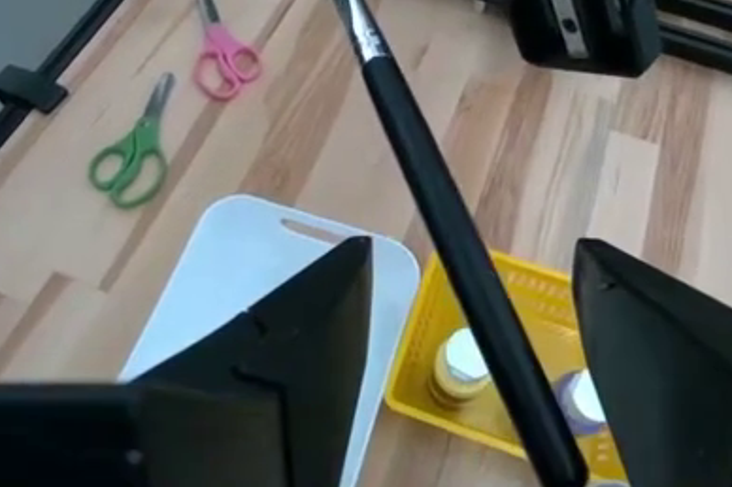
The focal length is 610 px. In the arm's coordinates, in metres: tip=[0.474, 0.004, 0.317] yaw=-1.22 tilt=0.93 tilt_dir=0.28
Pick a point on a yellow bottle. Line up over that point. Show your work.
Yellow bottle: pixel (461, 380)
Going straight down, the gripper lands at: (384, 466)
Gap right in the picture ~ 0.035 m
Gap up in the picture ~ 0.032 m
Picture right, in the arm's axes = (cos(yaw), sin(yaw)) = (cos(-1.22), sin(-1.22)) = (0.344, -0.939)
Picture up, in the arm's axes = (-sin(yaw), cos(yaw)) = (0.939, 0.344)
Move = gap right * picture right + gap up * picture up = 0.035 * (0.344, -0.939) + 0.032 * (0.939, 0.344) = (0.042, -0.022) m
Goal = tip + move = (0.474, 0.004) + (0.042, -0.022) = (0.516, -0.018) m
Distance to move = sqrt(0.042**2 + (-0.022)**2) = 0.047 m
Lined up before moving (within 0.02 m)? 0.047 >= 0.02, so no
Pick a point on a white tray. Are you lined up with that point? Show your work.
White tray: pixel (248, 251)
Going straight down, the gripper lands at: (384, 466)
Gap right in the picture ~ -0.101 m
Gap up in the picture ~ 0.134 m
Picture right, in the arm's axes = (cos(yaw), sin(yaw)) = (cos(-1.22), sin(-1.22)) = (0.344, -0.939)
Picture up, in the arm's axes = (-sin(yaw), cos(yaw)) = (0.939, 0.344)
Move = gap right * picture right + gap up * picture up = -0.101 * (0.344, -0.939) + 0.134 * (0.939, 0.344) = (0.091, 0.141) m
Goal = tip + move = (0.474, 0.004) + (0.091, 0.141) = (0.565, 0.145) m
Distance to move = sqrt(0.091**2 + 0.141**2) = 0.168 m
Lined up (within 0.02 m)? 0.168 >= 0.02, so no
